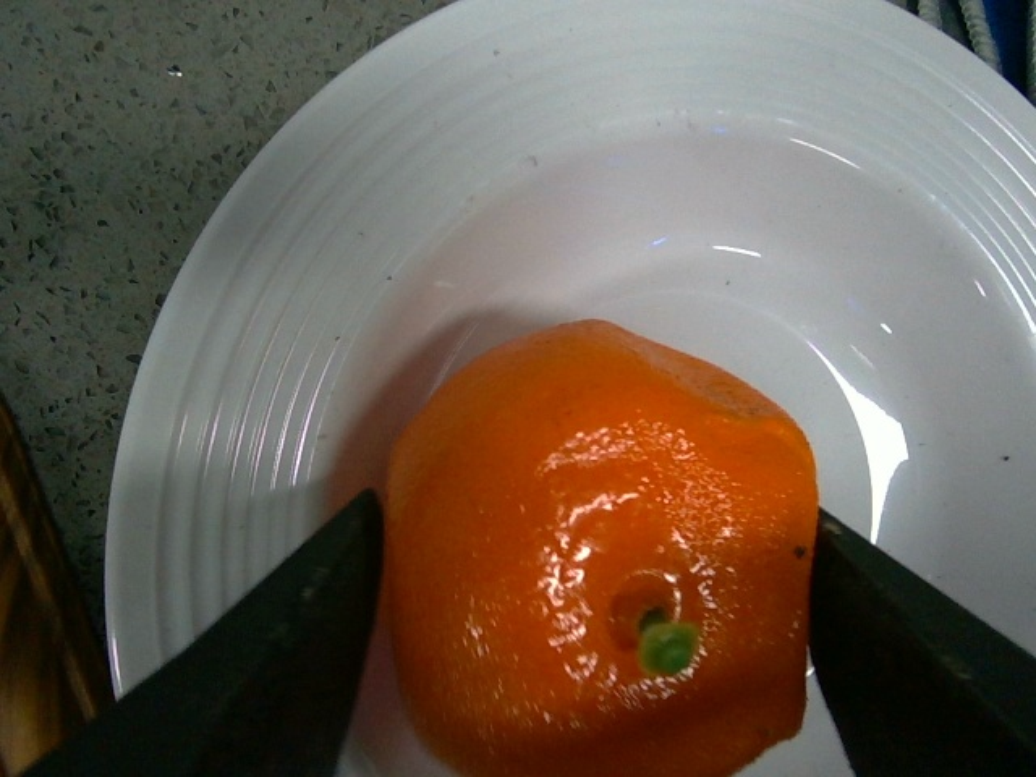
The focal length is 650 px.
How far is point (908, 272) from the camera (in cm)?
14.5
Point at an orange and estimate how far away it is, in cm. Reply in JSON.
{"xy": [602, 501], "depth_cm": 8.1}
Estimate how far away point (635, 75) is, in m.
0.127
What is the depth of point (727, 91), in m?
0.130
